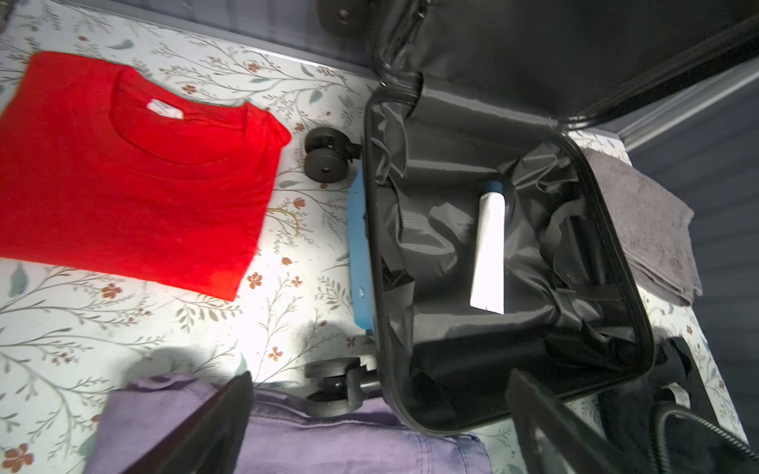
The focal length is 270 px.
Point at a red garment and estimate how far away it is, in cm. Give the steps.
Location: (135, 193)
Edge pixels: (116, 273), (153, 84)
Apparent size = √((153 − 116)² + (273 − 84)²) = 193 px
Actual size ≈ 20.8 cm
Distance from the camera = focal length × actual size / apparent size = 270 × 20.8 / 193 = 29.1 cm
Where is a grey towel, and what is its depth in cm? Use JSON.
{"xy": [652, 218], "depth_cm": 52.8}
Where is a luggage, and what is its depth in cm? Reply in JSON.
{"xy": [499, 74], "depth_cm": 31.5}
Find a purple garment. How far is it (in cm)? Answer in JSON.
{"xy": [362, 441], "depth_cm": 25.6}
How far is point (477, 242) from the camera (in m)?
0.36
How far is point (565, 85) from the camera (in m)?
0.34
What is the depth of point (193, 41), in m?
0.37
